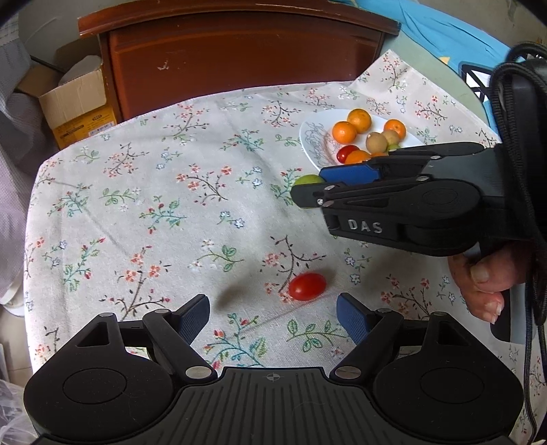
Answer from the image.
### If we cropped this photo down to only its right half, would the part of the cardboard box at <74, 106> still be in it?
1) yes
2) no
2)

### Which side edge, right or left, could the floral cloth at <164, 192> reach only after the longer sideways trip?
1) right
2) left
1)

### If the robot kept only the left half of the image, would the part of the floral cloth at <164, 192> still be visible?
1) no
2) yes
2)

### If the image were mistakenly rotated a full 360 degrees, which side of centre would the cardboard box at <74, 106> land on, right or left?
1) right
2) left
2)

